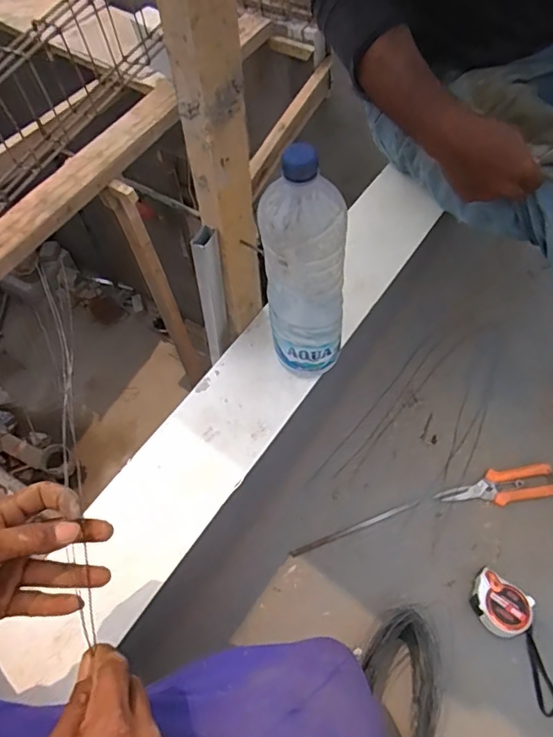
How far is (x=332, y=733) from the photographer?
0.43 metres

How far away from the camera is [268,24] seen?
7.225 feet

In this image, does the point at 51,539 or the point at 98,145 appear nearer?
the point at 51,539

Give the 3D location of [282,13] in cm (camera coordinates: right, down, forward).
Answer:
(2.8, -157.4, 228.3)

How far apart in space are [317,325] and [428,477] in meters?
0.37

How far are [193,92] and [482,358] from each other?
26.41 inches

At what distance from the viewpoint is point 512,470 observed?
0.81 meters

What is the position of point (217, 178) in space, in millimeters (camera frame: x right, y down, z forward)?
(-60, -192, 522)

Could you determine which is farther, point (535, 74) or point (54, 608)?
point (535, 74)

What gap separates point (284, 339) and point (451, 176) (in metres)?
0.28

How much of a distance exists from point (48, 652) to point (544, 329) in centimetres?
87.4

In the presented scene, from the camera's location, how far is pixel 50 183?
1764 millimetres

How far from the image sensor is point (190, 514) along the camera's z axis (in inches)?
23.64

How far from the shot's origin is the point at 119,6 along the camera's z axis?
2.21m

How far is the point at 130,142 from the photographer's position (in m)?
1.90

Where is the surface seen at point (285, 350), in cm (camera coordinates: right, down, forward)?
(1.1, -2.3, 64.6)

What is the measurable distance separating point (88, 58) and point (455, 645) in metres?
2.64

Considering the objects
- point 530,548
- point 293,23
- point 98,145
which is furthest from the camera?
point 293,23

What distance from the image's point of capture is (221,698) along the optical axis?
44.5cm

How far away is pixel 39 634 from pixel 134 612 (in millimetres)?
99

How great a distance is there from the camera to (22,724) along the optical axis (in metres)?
0.42

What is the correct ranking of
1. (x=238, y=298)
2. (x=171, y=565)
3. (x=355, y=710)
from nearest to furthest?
(x=355, y=710)
(x=171, y=565)
(x=238, y=298)
